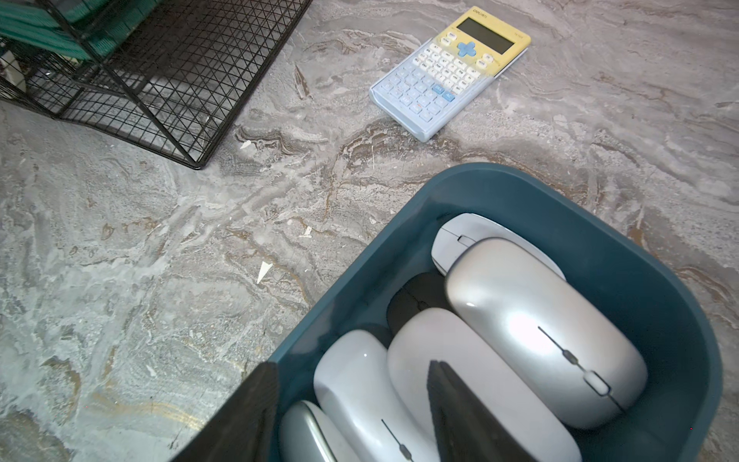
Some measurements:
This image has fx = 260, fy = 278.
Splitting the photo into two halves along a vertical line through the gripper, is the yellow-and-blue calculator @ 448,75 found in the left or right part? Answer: Right.
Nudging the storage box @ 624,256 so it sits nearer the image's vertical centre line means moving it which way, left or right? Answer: Left.
